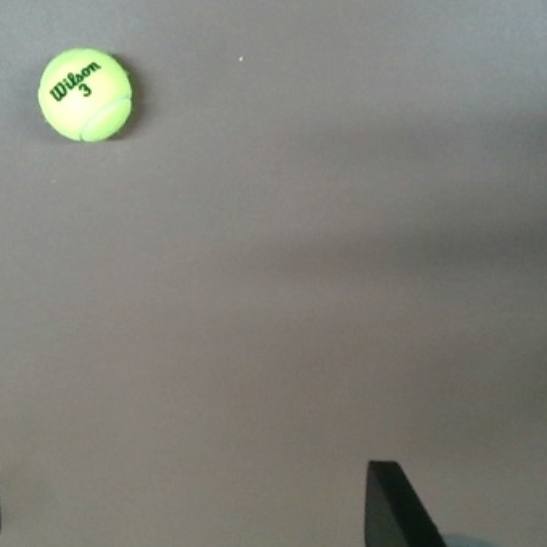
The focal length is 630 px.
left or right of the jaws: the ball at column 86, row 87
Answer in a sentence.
With respect to the fingers, the ball at column 86, row 87 is located on the left.
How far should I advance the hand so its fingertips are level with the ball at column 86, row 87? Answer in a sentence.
Along the tool axis, the ball at column 86, row 87 sits beyond the tool tip by 29.7 centimetres.
